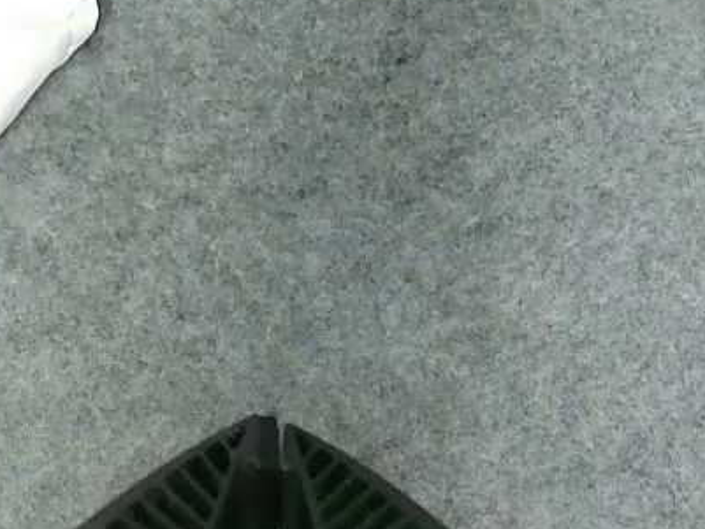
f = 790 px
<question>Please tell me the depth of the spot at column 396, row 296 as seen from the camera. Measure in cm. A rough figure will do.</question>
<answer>26</answer>
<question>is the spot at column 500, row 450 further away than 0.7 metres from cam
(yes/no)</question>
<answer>No.</answer>
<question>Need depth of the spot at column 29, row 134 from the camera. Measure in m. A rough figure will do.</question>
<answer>0.26</answer>
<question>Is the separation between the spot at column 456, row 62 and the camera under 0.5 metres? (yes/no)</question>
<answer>Yes.</answer>
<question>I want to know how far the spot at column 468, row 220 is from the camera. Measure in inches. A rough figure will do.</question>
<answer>11</answer>
